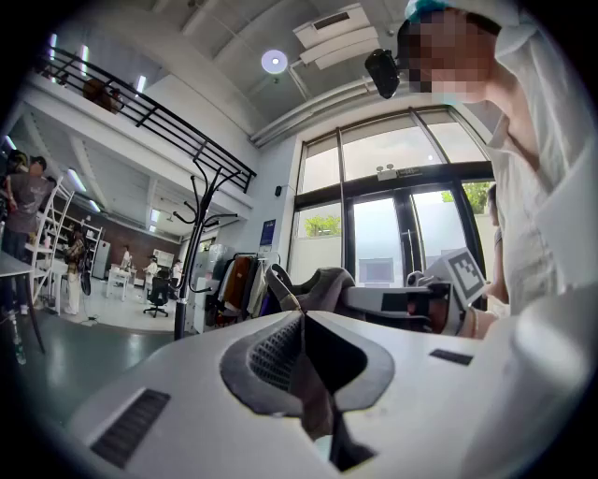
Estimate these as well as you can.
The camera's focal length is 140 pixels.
Q: Note to self: check how much farther the spot at pixel (252, 161) is from the camera than the spot at pixel (351, 259).
A: Looks like 1.58 meters.
Q: what is distance of the spot at pixel (255, 199) to the camera
A: 2.87 meters or so.
Q: So is the spot at pixel (262, 121) further from the camera than 2.6 meters, would you say? (Y/N)
A: Y.
Q: The spot at pixel (255, 195) to the coat rack seen at (192, 252), how far?
A: I get 2.64 meters.
Q: depth of the coat rack seen at (192, 252)
A: Depth: 0.57 meters.
Q: Depth to the spot at pixel (255, 195), please.
A: Its depth is about 2.94 meters.
Q: Find the depth of the spot at pixel (273, 119).
A: It's 3.43 meters away.
Q: i need the depth for the spot at pixel (258, 241)
A: Estimated at 2.38 meters.
